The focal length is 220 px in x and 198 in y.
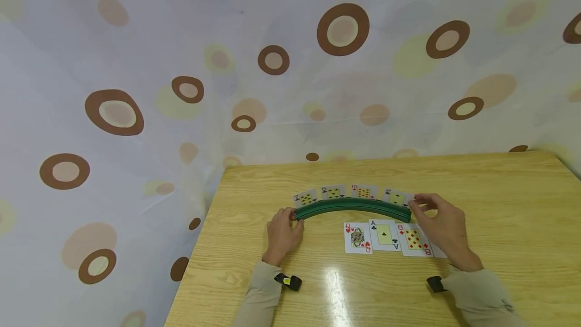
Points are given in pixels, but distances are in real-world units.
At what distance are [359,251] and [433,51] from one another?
0.51 metres

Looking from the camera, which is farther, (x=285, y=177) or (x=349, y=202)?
(x=285, y=177)

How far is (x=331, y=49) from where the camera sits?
47.9 centimetres

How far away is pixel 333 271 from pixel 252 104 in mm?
509

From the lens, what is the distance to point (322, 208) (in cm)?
61.1

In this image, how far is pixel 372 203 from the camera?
57.4 cm

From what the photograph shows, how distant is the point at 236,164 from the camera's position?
83.4cm

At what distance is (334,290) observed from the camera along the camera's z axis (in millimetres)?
498

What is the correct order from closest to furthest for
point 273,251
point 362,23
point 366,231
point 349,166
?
point 362,23
point 273,251
point 366,231
point 349,166

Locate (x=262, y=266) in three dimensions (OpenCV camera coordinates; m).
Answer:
(-0.049, 0.245, 0.487)

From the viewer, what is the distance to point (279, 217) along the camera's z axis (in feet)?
1.92

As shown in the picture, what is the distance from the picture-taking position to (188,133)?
2.014 feet

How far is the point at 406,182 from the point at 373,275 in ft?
1.01

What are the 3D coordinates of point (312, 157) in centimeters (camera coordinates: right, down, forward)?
(9.2, -2.5, 75.8)

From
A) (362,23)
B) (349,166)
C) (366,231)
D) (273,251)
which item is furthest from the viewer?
(349,166)

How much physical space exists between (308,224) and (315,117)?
334 mm

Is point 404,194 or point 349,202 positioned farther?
point 349,202

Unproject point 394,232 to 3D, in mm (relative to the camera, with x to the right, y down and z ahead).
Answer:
(270, 186, 556)

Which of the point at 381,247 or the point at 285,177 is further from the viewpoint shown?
the point at 285,177

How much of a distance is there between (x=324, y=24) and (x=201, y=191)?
23.24 inches

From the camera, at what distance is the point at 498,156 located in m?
0.65

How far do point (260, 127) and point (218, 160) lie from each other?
0.19m

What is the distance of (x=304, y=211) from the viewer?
617 mm
